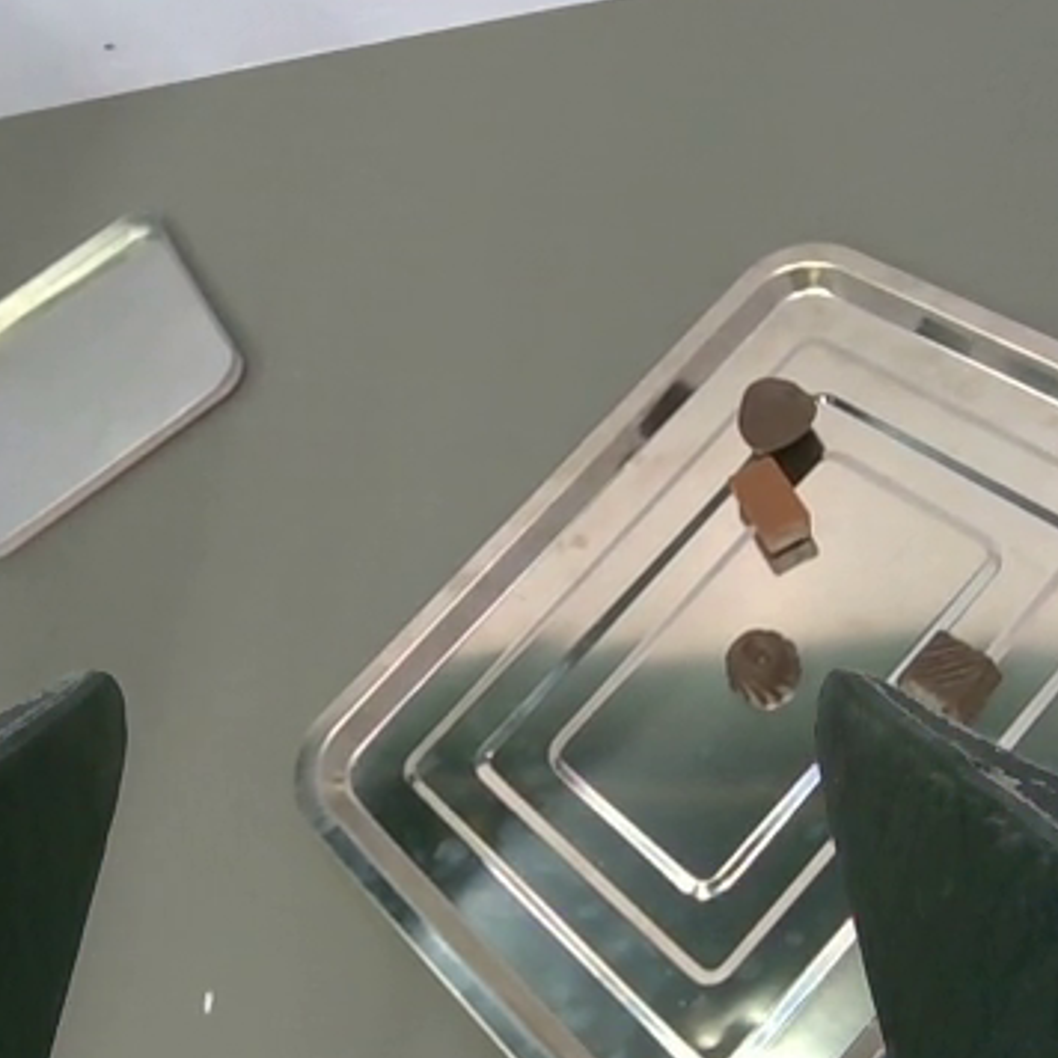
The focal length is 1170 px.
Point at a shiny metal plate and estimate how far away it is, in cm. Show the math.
Pixel: (545, 780)
Edge pixels: (500, 1042), (1056, 345)
Apparent size = √((1056 − 500)² + (1042 − 345)²) = 892 px
Actual size ≈ 34.7 cm
Distance = focal length × actual size ÷ apparent size = 1170 × 34.7 ÷ 892 = 45.5 cm
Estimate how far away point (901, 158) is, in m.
0.56
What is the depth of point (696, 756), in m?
0.44
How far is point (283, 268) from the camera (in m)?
0.67
